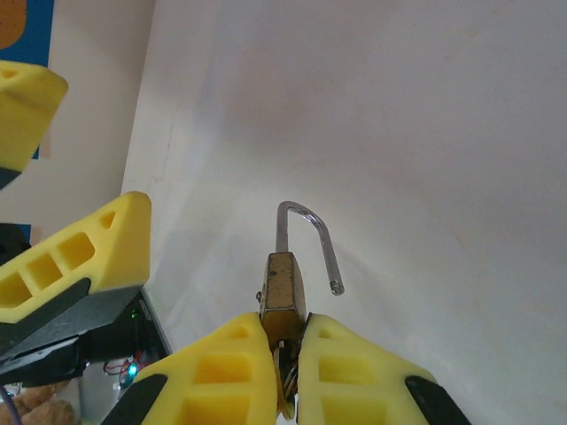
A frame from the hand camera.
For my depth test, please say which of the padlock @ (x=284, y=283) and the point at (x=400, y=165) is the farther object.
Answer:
the point at (x=400, y=165)
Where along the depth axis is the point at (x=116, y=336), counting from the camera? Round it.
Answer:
around 16 inches
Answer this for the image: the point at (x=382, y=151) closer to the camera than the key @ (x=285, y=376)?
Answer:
no
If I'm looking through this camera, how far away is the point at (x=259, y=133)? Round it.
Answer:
around 11 inches
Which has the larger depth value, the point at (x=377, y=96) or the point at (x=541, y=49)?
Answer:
the point at (x=377, y=96)
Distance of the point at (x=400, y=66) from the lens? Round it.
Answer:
around 7 inches
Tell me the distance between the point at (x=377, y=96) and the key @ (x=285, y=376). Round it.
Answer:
around 6 inches
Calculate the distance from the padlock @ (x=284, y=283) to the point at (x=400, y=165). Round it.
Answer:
around 4 inches
